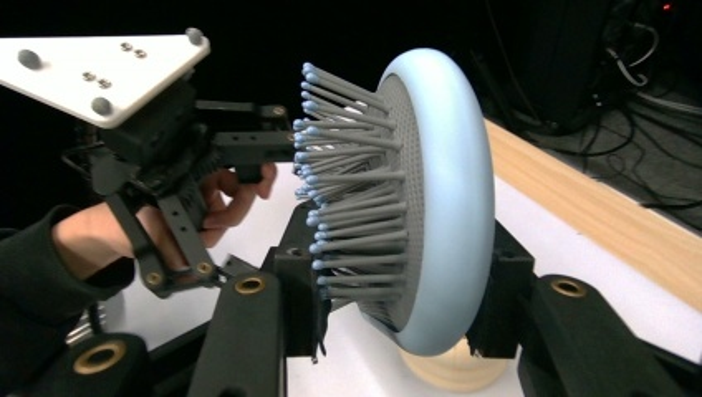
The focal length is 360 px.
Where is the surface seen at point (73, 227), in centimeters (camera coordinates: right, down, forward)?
(-18.8, 2.0, 24.3)

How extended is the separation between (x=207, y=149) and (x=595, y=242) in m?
0.413

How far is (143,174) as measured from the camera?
189 mm

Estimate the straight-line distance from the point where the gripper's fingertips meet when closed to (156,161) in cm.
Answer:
14.3

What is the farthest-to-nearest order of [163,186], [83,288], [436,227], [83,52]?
1. [83,288]
2. [163,186]
3. [83,52]
4. [436,227]

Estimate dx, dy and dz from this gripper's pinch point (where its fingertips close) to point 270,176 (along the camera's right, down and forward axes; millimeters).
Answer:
(-62, -21, 130)

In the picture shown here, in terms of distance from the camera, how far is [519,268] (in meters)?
0.072

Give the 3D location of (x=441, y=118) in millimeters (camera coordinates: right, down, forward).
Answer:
(17, -15, 67)

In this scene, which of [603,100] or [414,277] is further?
[603,100]

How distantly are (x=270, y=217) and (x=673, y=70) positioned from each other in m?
1.739

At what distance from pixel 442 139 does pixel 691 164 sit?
163.7 centimetres

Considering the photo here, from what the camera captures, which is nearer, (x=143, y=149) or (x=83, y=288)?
(x=143, y=149)

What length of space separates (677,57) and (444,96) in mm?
1798

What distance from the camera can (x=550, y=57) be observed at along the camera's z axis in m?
1.261

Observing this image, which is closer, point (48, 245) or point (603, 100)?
point (48, 245)

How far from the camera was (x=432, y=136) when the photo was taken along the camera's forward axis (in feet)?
0.220

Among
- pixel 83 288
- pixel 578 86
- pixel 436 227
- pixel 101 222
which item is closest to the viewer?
pixel 436 227

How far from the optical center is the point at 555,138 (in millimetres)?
1432

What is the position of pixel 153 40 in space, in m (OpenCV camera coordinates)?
(-0.097, -0.078, 0.176)

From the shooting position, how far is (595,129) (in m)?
1.414

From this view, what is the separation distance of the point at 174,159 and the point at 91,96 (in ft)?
0.169

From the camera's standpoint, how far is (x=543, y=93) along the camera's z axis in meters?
1.354

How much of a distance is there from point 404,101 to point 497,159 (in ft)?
1.563

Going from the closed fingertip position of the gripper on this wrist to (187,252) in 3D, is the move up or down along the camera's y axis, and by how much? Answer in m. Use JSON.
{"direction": "down", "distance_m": 0.020}

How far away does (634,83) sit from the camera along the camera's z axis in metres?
1.259

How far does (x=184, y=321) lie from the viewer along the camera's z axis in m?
0.413

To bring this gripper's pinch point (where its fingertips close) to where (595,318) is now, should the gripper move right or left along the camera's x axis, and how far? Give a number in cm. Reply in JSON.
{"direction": "right", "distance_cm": 3.2}
